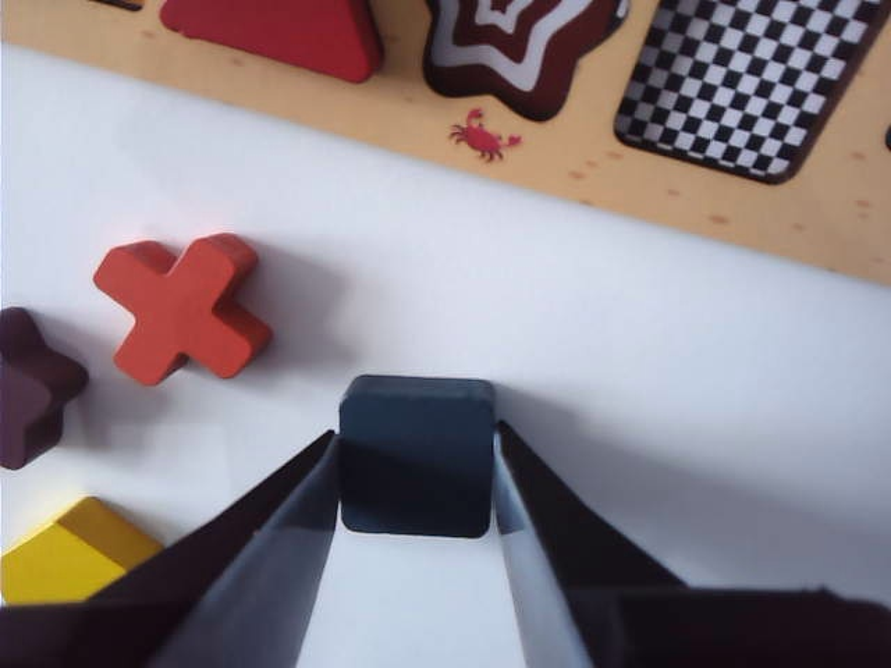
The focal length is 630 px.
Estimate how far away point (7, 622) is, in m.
0.042
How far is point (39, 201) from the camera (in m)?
0.129
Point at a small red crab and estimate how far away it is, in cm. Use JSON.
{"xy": [486, 135], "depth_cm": 11.6}
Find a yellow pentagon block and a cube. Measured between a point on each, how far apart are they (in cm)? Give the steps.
Yellow pentagon block: pixel (63, 564), depth ≈ 14.3 cm
Cube: pixel (416, 452), depth ≈ 11.7 cm
Offset across the image ≈ 8.7 cm
Depth offset = 14.3 - 11.7 = 2.6 cm
Straight-line distance = √(offset across the image² + depth offset²) = √(8.7² + 2.6²) = 9.1 cm
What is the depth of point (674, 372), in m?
0.136
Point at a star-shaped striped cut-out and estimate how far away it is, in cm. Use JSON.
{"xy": [521, 48], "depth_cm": 11.0}
